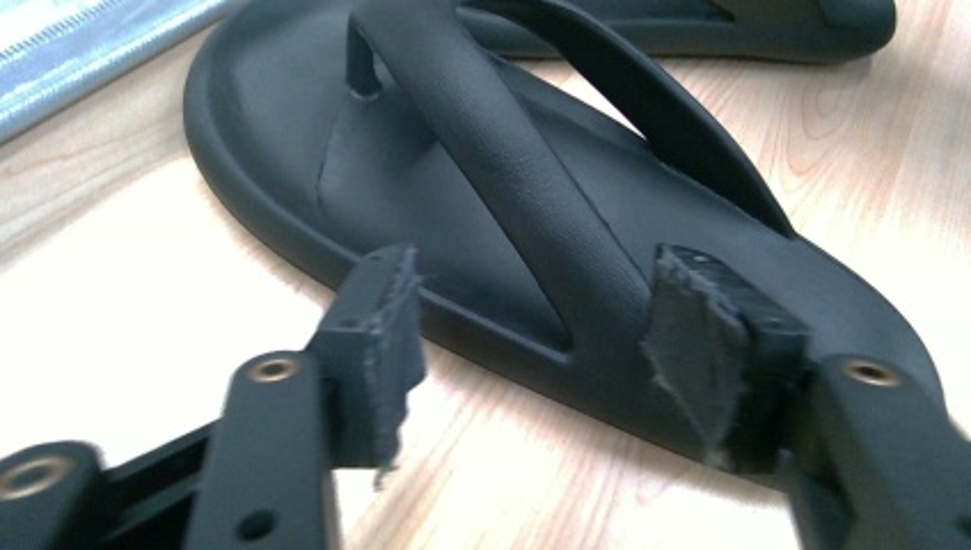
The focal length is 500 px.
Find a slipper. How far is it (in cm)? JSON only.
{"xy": [628, 285], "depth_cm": 13.2}
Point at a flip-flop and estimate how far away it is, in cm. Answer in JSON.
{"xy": [804, 30], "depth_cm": 25.8}
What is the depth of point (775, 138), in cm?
24.1
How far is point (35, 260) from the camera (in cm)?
15.0
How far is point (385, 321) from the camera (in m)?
0.075
